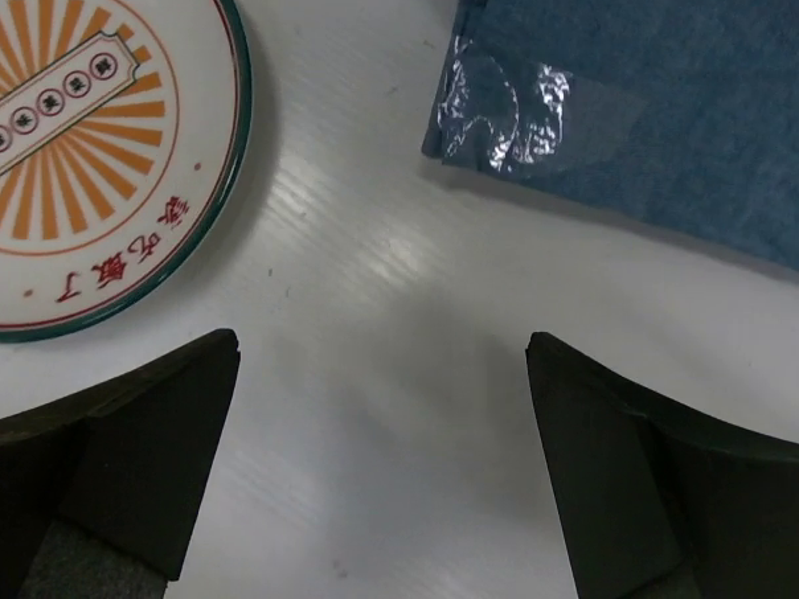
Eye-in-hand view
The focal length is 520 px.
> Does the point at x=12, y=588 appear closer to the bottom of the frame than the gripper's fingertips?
yes
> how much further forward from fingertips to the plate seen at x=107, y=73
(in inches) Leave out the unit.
5.3
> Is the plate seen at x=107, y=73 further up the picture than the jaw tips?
yes
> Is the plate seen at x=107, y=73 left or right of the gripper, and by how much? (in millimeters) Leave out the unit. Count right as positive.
-126
